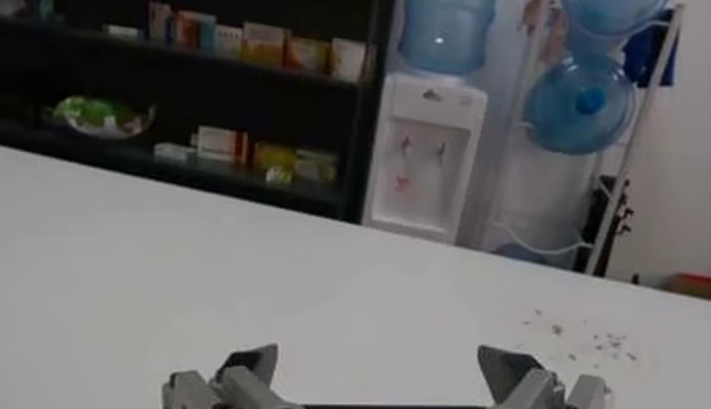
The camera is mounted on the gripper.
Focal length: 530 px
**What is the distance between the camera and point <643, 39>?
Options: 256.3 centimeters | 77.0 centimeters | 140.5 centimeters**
140.5 centimeters

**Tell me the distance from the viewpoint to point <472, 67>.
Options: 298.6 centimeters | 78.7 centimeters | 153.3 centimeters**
153.3 centimeters

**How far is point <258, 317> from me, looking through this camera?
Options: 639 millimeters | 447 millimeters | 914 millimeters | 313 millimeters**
447 millimeters

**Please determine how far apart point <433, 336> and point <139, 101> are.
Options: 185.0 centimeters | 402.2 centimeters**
185.0 centimeters

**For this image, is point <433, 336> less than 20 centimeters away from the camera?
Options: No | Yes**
No

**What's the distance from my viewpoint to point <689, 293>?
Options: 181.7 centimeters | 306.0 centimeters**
181.7 centimeters

